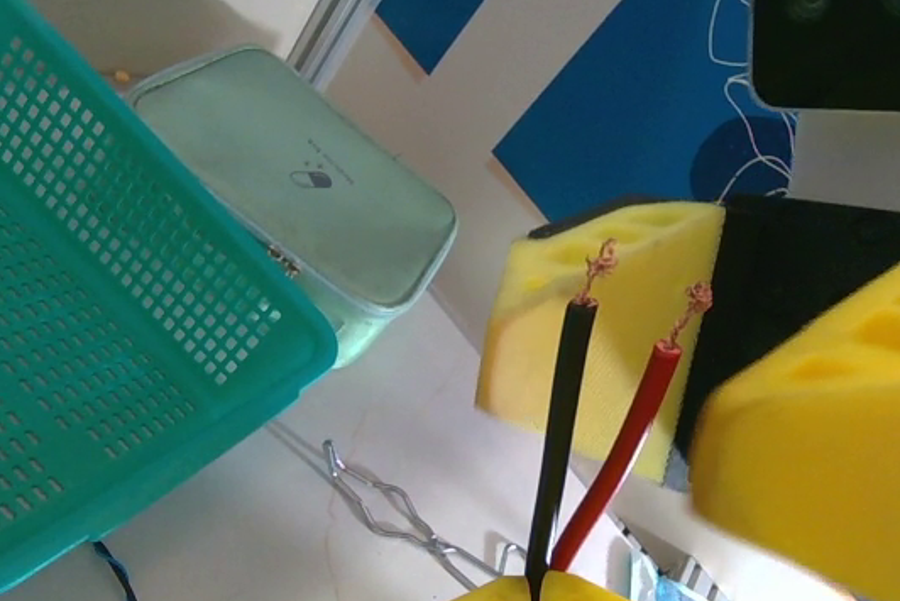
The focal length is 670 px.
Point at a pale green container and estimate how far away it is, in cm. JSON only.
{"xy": [361, 231], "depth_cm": 56.3}
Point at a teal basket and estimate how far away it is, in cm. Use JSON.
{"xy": [146, 332], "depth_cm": 46.5}
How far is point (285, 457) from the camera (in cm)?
49.1
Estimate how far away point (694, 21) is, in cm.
60.1
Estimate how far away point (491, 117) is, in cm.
71.6
